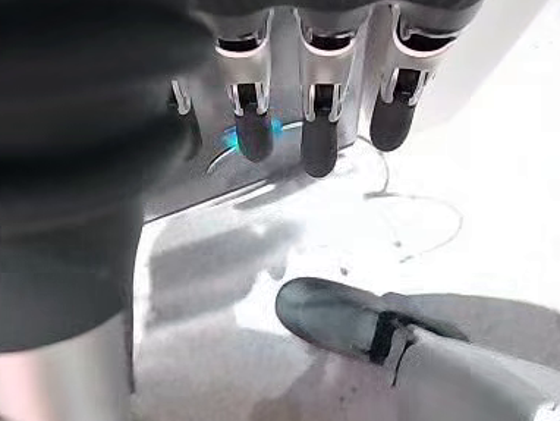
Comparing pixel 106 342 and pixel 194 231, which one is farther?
pixel 194 231

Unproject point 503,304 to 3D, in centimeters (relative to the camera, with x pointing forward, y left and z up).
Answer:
(51.9, -24.9, -10.6)

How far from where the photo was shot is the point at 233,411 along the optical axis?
1.699ft

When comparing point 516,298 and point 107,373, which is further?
point 516,298

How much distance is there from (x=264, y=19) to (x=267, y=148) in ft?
0.243

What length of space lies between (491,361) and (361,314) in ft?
0.799

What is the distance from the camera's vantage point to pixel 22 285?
0.061m

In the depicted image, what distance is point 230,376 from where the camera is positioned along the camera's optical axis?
0.528 metres

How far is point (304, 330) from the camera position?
1.699 feet

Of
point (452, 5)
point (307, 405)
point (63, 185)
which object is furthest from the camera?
point (307, 405)

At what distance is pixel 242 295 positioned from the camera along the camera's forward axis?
0.549m

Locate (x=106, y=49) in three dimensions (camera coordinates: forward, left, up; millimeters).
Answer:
(54, 19, 18)

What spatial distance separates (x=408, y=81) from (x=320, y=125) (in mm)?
39

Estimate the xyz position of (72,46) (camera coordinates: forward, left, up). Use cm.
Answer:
(5.2, 2.2, 1.7)

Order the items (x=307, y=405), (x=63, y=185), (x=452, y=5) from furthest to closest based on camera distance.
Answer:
(x=307, y=405)
(x=452, y=5)
(x=63, y=185)

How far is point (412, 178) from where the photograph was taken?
1.821 feet

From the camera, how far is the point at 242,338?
1.763 feet

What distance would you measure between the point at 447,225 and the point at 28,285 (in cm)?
53.0

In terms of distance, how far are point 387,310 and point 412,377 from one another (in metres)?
0.196

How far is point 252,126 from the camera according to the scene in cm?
18.6

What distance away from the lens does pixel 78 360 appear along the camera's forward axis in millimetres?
70

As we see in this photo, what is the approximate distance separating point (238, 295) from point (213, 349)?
0.072 metres

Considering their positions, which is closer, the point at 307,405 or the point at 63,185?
the point at 63,185
